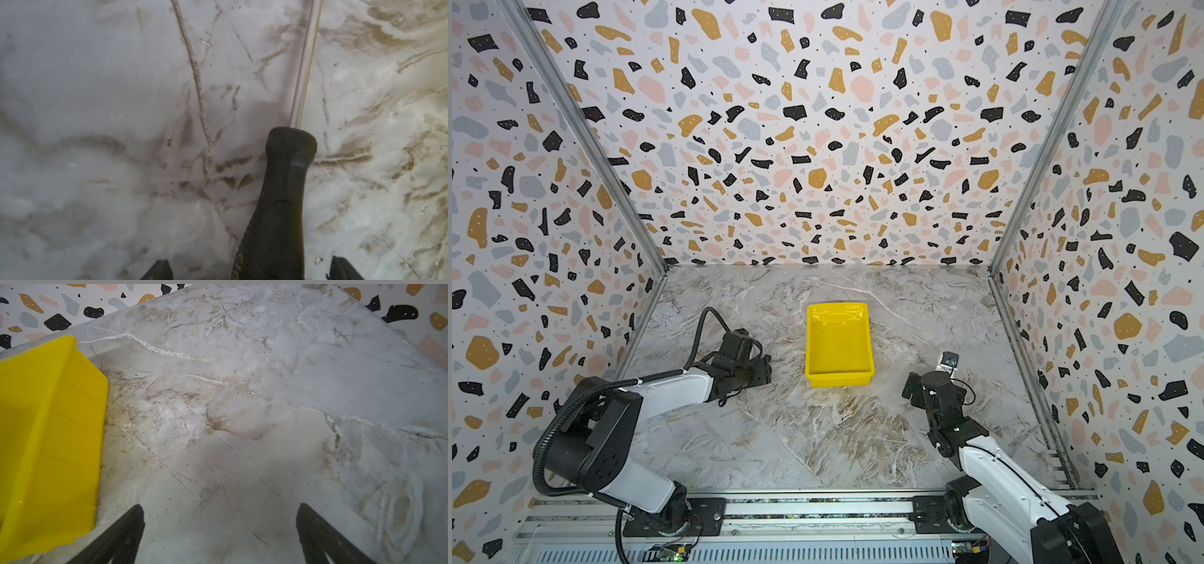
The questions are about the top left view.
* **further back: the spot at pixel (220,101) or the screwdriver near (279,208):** The spot at pixel (220,101)
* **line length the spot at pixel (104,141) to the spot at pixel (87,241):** 36 millimeters
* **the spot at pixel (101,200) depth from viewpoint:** 105 millimeters
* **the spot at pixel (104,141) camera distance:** 106 millimeters
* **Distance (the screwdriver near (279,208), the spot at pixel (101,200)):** 70 millimeters
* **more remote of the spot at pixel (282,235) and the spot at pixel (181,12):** The spot at pixel (181,12)
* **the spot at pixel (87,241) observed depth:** 104 millimeters
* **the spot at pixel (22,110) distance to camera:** 104 millimeters
